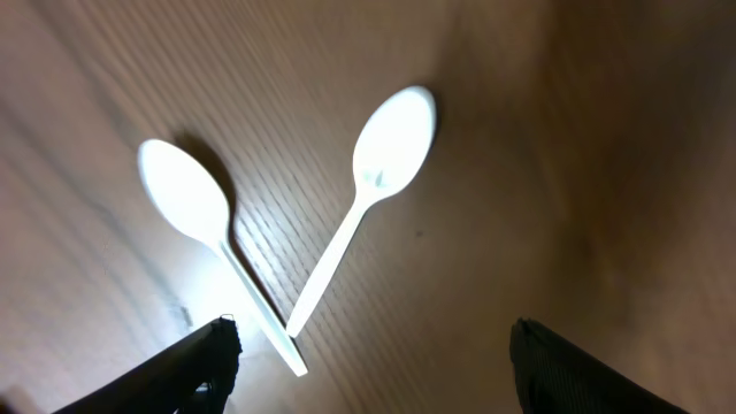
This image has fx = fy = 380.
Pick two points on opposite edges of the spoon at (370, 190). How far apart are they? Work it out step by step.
Actual size ≈ 16.1 cm
Edge pixels: (302, 328), (422, 87)
Size in pixels = √((422 - 302)² + (328 - 87)²) = 269 px
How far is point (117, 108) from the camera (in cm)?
21.1
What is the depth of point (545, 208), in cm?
21.9
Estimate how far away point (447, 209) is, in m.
0.220
